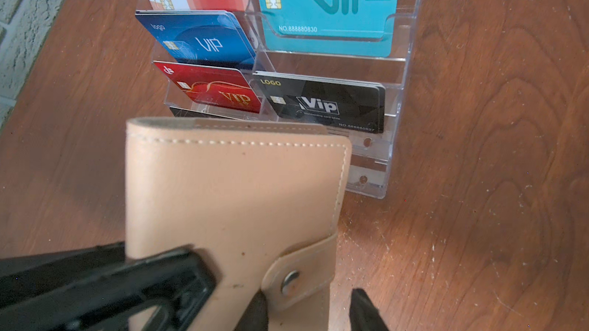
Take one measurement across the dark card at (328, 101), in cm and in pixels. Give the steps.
True size ~ 8.7 cm
Edges: (263, 91), (383, 110)
Size in pixels = sqrt((383 - 263)**2 + (110 - 91)**2) = 121 px
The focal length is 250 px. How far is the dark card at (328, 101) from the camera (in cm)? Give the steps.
Distance from the camera = focal length * true size / size in pixels = 250 * 8.7 / 121 = 18.0 cm
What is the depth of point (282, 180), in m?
0.086
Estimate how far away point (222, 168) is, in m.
0.077
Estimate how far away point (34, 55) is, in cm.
46.0
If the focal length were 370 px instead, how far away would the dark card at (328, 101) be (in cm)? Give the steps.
Distance from the camera = focal length * true size / size in pixels = 370 * 8.7 / 121 = 26.6 cm
